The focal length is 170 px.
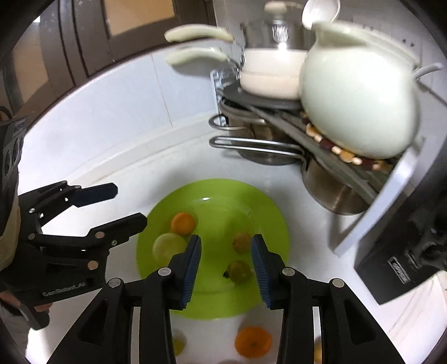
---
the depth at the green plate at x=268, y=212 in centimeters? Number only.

24.9

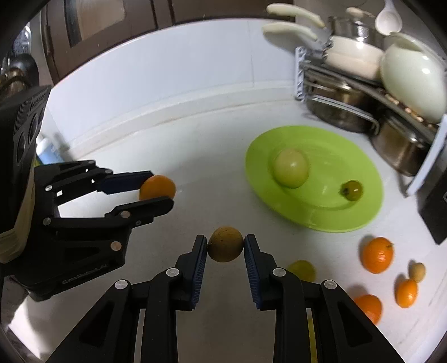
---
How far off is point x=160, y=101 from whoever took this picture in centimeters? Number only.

39.8

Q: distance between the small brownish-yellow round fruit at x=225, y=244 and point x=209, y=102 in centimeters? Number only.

39.9

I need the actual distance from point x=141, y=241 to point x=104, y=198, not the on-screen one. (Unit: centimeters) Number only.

13.5

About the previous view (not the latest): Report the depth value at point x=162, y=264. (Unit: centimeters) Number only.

19.9

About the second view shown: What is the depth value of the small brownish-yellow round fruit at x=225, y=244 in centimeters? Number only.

10.9

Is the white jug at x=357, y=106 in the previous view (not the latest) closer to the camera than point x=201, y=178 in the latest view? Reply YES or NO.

YES

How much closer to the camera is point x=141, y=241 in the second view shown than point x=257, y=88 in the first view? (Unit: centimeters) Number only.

5.0

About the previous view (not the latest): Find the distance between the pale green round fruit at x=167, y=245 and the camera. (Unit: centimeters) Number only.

20.1

